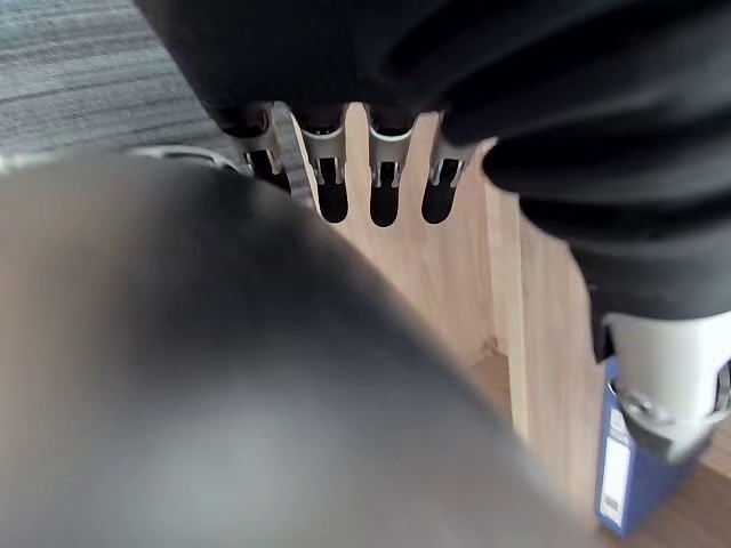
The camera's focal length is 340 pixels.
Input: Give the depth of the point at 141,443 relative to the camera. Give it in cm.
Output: The point at 141,443 is at a depth of 6.0 centimeters.
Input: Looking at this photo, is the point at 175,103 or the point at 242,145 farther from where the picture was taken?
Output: Of the point at 175,103 and the point at 242,145, the one farther from the camera is the point at 175,103.
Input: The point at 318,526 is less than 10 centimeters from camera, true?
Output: yes
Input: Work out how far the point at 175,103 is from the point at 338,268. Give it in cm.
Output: Straight-line distance, the point at 175,103 to the point at 338,268: 56.4 centimeters.
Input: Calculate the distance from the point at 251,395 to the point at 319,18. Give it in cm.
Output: Going straight from the point at 251,395 to the point at 319,18 covers 6.8 centimeters.
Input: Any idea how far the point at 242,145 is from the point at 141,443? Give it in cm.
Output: A straight line from the point at 242,145 to the point at 141,443 would be 12.2 centimeters long.
